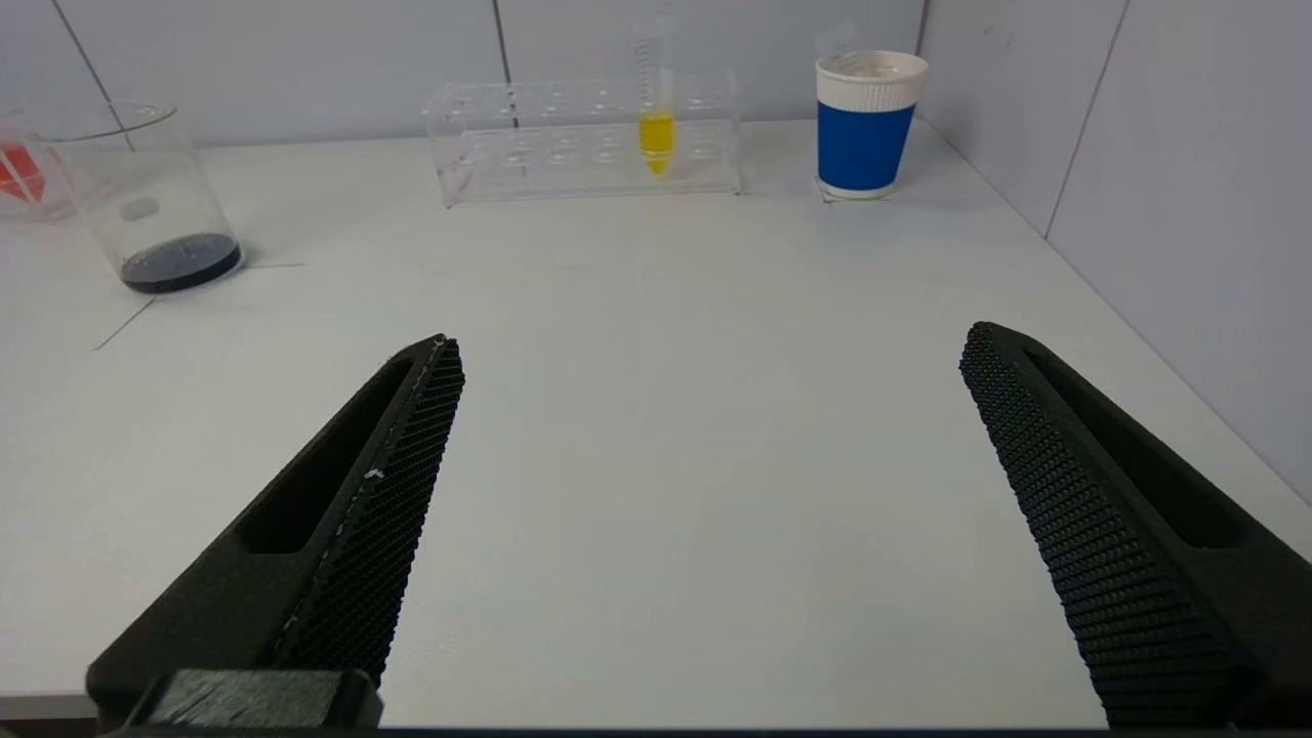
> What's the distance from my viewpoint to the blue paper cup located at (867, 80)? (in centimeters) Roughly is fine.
44 cm.
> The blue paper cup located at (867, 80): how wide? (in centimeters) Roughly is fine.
6 cm.
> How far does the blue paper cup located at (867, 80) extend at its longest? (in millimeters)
108 mm.
